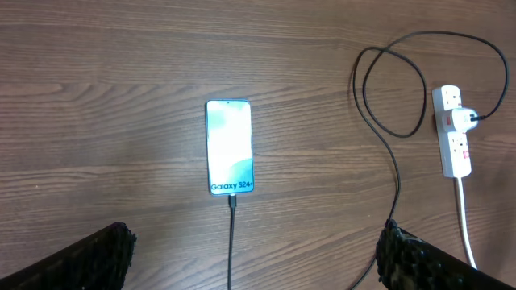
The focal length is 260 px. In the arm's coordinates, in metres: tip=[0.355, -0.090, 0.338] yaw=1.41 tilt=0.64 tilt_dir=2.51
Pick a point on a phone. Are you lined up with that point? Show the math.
Phone: at (230, 147)
Where the gripper would land if lowered vertically: (188, 186)
Gap right in the image ≈ 0.065 m
Gap up in the image ≈ 0.066 m
Image right, in the arm's axes = (cos(yaw), sin(yaw)) = (cos(1.41), sin(1.41)) = (0.160, 0.987)
Image up, in the arm's axes = (-sin(yaw), cos(yaw)) = (-0.987, 0.160)
Move = gap right × image right + gap up × image up = 0.065 × (0.160, 0.987) + 0.066 × (-0.987, 0.160) = (-0.055, 0.075) m
Target = tip + move = (0.355, -0.090) + (-0.055, 0.075) = (0.300, -0.015) m
Length of the move = √((-0.055)² + 0.075²) = 0.093 m
Lined up (within 0.02 m)? 0.093 ≥ 0.02, so no
